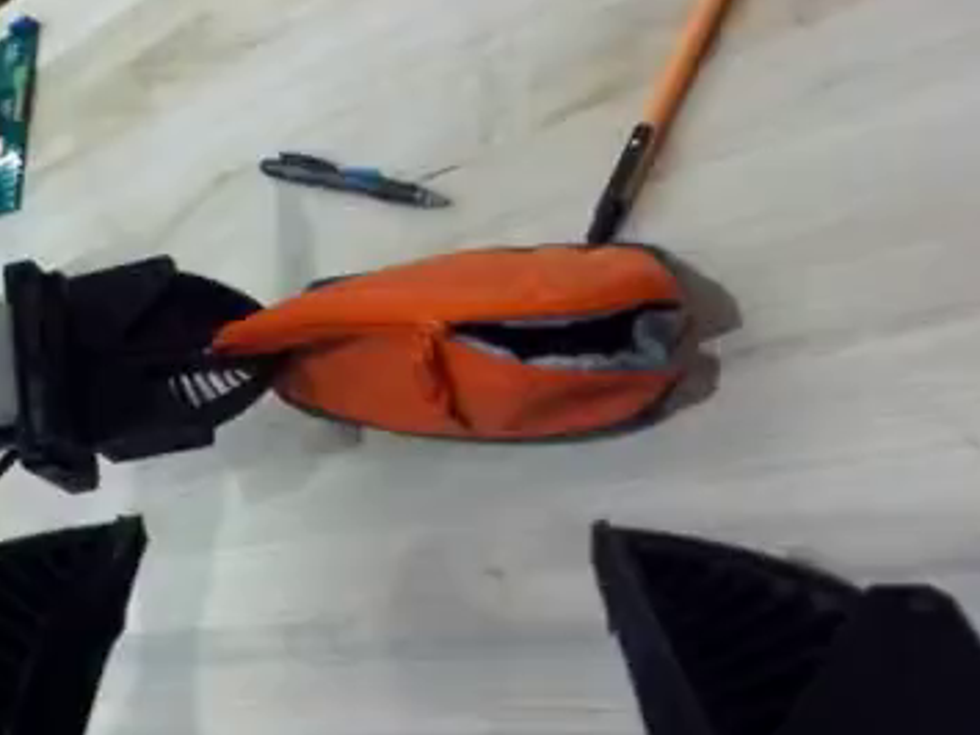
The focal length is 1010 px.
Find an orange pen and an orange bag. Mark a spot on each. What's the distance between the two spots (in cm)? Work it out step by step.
Orange pen: pixel (666, 95), depth ≈ 44.0 cm
Orange bag: pixel (484, 344), depth ≈ 39.2 cm
Difference across the image ≈ 14.2 cm
Depth difference = 44.0 - 39.2 = 4.8 cm
Straight-line distance = √(difference across the image² + depth difference²) = √(14.2² + 4.8²) = 15.0 cm
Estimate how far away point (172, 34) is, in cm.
70.1
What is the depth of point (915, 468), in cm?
36.5
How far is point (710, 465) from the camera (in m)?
0.414
